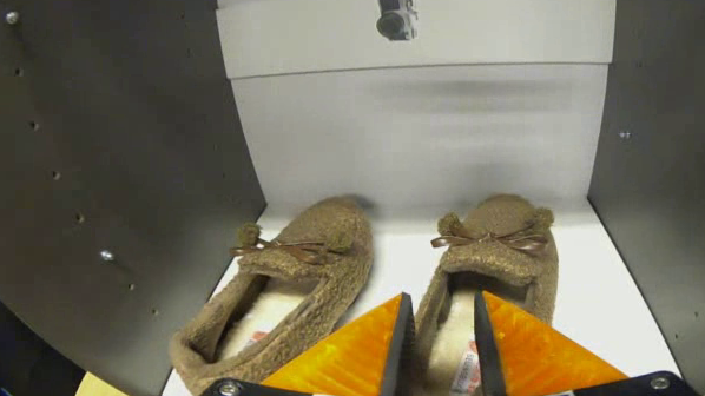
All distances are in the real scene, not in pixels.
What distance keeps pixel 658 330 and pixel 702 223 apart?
101 millimetres

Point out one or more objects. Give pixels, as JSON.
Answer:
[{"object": "shoe cabinet", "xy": [65, 112]}]

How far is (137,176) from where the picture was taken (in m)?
0.232

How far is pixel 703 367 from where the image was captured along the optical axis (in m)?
0.130

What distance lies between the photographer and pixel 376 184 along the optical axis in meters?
0.365

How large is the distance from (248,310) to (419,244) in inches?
6.29

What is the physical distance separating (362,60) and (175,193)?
18.8cm

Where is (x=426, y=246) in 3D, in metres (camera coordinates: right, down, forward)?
(0.062, 0.049, 0.329)

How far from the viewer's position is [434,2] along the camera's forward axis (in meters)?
0.250

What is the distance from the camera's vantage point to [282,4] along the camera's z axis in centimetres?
27.4

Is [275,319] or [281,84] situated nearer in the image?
[275,319]

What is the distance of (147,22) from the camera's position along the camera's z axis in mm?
216

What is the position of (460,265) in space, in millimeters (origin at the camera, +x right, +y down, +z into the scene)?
(55, 43, 198)

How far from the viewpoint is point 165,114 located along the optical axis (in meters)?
0.255

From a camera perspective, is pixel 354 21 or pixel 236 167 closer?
pixel 354 21

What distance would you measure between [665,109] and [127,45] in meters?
0.351

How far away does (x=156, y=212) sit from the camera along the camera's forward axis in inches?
9.90

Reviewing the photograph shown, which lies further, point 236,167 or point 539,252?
point 236,167
